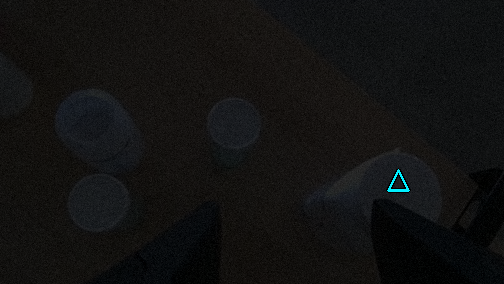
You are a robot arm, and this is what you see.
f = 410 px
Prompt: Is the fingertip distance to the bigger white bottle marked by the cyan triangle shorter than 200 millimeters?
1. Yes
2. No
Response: 1. Yes

